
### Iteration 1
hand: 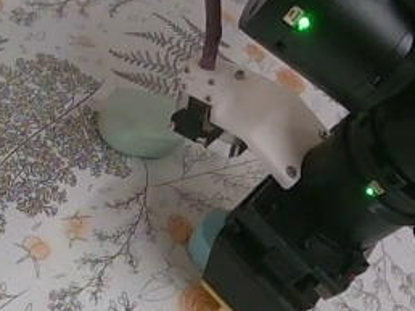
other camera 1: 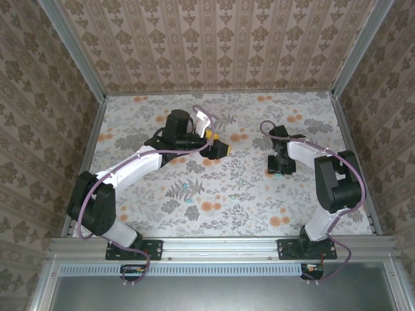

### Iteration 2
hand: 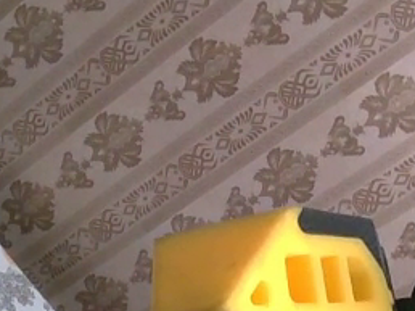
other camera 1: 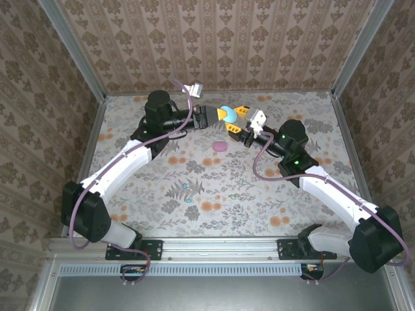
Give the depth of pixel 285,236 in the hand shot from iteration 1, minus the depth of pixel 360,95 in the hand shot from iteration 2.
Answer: -37 centimeters.
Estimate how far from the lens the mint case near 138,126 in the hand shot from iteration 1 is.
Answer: 40 centimeters.
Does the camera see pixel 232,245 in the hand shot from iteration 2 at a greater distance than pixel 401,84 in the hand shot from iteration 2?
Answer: Nope.
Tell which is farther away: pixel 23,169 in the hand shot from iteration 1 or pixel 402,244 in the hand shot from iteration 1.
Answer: Pixel 402,244 in the hand shot from iteration 1.
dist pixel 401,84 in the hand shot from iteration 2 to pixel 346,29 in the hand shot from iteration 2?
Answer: 8 centimeters.
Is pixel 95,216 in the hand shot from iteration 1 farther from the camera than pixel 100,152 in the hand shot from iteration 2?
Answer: Nope.
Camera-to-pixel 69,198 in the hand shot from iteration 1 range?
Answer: 37 centimeters.
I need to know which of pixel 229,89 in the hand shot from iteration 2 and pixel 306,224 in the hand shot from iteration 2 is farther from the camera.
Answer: Pixel 229,89 in the hand shot from iteration 2.
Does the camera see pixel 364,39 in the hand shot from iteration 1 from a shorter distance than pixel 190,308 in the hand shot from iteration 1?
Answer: Yep.
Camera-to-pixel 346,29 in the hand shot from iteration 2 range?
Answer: 65 centimeters.
